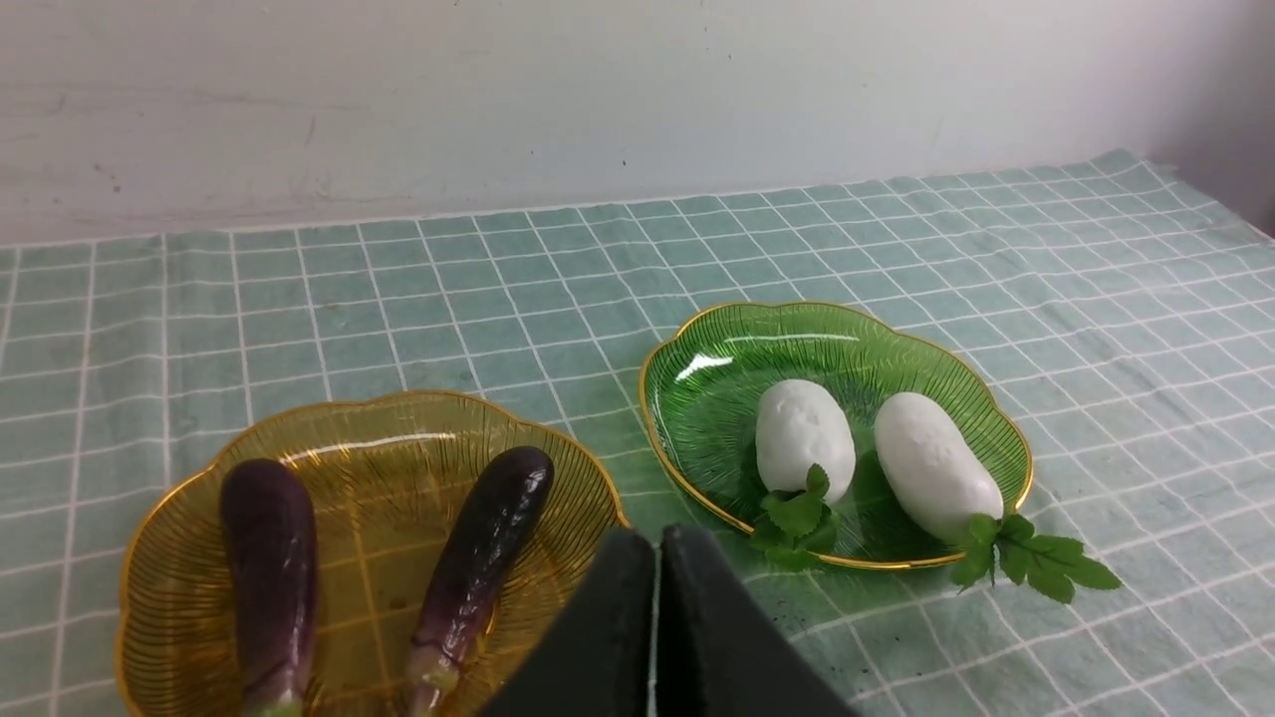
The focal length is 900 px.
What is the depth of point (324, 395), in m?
0.587
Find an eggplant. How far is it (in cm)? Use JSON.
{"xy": [483, 552], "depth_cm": 46.3}
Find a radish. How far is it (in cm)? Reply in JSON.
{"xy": [803, 436], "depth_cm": 51.8}
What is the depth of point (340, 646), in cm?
45.2
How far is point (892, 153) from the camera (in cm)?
93.4
